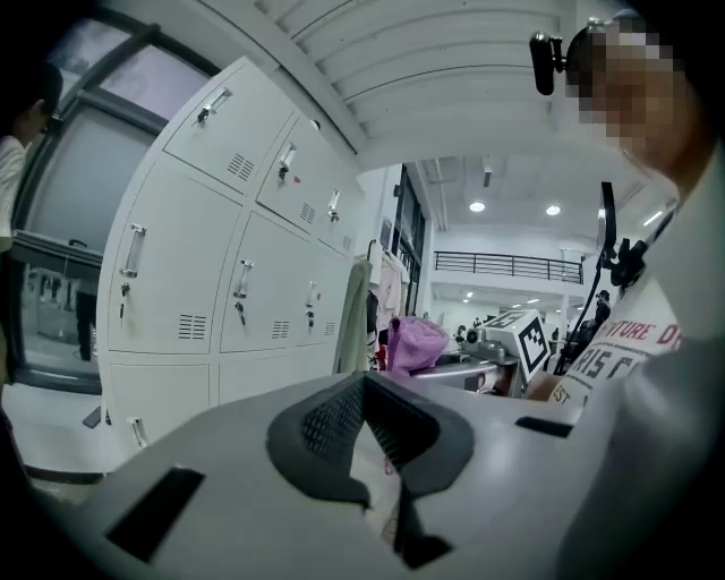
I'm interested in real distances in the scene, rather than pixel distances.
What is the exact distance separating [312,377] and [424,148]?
6.575ft

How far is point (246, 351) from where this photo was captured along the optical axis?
18.27 inches

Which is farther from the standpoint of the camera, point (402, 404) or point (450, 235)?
point (450, 235)

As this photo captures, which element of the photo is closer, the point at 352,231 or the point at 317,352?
the point at 317,352

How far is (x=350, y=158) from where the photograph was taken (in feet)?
5.018

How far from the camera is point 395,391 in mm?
81

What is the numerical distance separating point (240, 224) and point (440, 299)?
7680 millimetres

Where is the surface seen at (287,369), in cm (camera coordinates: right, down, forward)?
(-30.9, 32.8, 61.6)

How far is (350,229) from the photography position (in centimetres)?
91.2

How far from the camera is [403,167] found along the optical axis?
377.6 centimetres

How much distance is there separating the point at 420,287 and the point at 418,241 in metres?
1.512

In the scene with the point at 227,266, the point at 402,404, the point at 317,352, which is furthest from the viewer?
the point at 317,352

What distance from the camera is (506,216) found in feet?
15.884

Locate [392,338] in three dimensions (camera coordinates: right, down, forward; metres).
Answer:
(0.028, 0.049, 0.163)

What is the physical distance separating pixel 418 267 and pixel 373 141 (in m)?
4.357

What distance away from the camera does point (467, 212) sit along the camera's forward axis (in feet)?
17.541

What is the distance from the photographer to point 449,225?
20.495 ft
